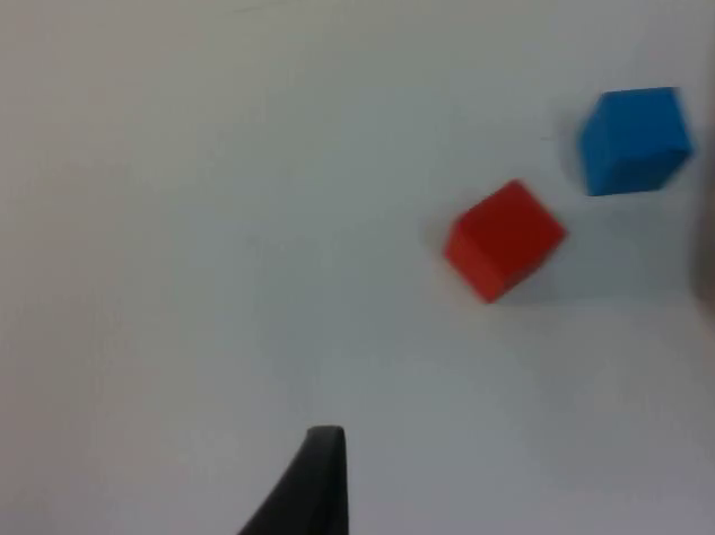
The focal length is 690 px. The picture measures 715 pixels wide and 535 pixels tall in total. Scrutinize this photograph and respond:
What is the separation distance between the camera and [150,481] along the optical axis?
394 mm

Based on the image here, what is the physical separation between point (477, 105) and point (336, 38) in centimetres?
11.7

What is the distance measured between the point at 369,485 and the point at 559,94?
0.999 ft

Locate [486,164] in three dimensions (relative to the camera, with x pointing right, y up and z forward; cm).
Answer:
(8.9, 7.1, 47.9)

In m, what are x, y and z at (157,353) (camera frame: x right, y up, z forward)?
(-0.122, -0.053, 0.424)

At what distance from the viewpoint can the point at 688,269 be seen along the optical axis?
1.473 feet

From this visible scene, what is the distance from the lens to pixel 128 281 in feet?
1.451

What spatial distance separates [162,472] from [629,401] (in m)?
0.277

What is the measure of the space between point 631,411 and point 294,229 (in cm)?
23.8

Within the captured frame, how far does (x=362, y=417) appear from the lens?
410 mm

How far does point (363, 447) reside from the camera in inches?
15.87

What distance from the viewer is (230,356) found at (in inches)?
16.69

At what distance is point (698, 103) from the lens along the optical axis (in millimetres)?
499

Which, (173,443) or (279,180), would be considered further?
(279,180)

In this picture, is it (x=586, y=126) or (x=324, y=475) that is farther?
(x=586, y=126)

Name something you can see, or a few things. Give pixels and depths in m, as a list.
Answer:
- blue cube [635, 139]: 0.426 m
- red cube [505, 240]: 0.402 m

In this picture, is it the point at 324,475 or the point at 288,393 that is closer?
the point at 324,475

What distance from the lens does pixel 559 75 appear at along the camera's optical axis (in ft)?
1.668
